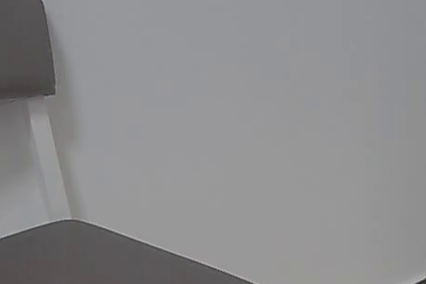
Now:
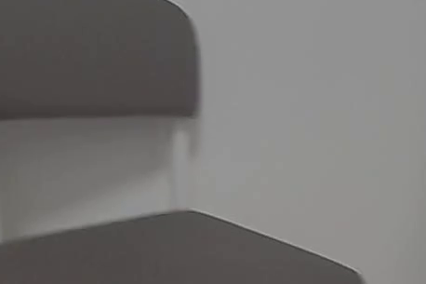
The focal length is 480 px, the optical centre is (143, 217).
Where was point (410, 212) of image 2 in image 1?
[386, 170]
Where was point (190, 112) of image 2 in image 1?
[46, 87]
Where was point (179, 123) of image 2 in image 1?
[34, 104]
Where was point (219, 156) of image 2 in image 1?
[104, 137]
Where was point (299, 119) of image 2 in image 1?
[214, 73]
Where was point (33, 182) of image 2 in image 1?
out of view
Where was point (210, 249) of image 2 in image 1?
[62, 283]
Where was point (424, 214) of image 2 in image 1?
[404, 169]
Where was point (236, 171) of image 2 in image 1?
[138, 155]
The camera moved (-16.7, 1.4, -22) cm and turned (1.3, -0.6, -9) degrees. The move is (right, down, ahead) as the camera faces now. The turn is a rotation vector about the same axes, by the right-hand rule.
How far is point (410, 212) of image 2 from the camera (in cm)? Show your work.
Same point in image 1: (386, 170)
Lens distortion: too large to triangulate
Depth ≈ 107.6 cm
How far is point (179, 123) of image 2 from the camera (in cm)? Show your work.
Same point in image 1: (34, 104)
Lens distortion: small
Corrected for the turn = (34, 104) rotated by (-1.3, 0.6, 9) degrees = (58, 101)
Shift in x = 58 - 179 = -121 px
Pixels from centre = 58 - 143 = -85 px
Depth = (focal length · move right - pixels from centre · move ahead) / shift = (480 · (-16.7) - (-85) · (-22)) / (-121) = (-8016 - 1870) / (-121) = -9886 / (-121) = 81.7 cm
